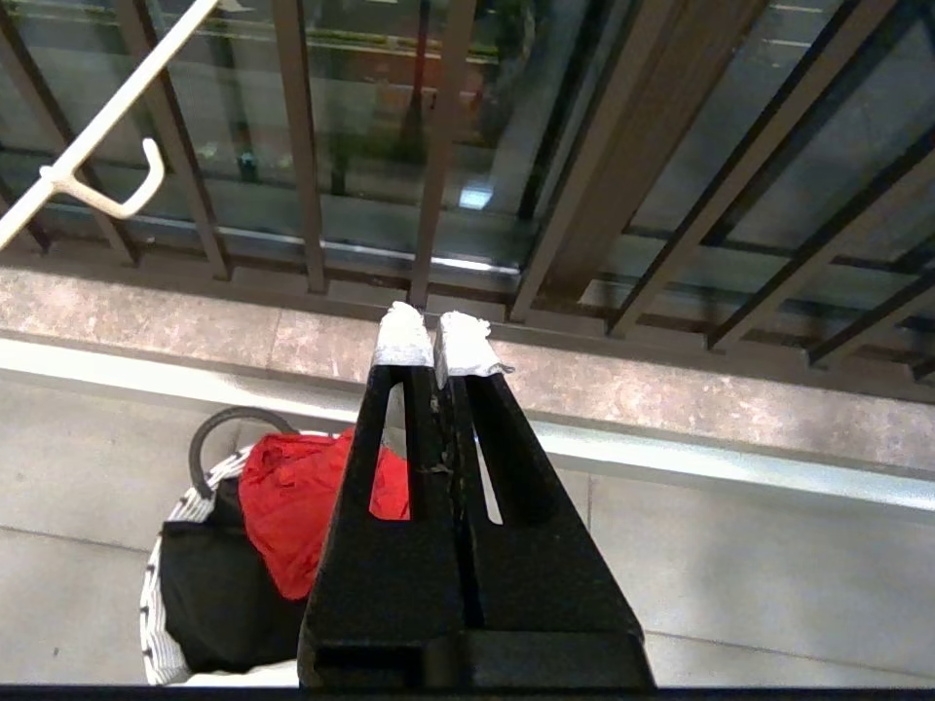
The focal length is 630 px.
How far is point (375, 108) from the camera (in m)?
0.57
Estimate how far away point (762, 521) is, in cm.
102.4
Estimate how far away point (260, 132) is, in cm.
61.8
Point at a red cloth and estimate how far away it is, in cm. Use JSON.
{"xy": [293, 468], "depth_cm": 69.5}
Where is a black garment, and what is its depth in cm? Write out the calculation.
Pixel: (233, 621)
Opposite edges: (166, 621), (264, 566)
Size in the image = sqrt((264 - 166)^2 + (621 - 566)^2) = 112 px
True size: about 12.2 cm
Distance = focal length * true size / size in the image = 630 * 12.2 / 112 = 68.6 cm
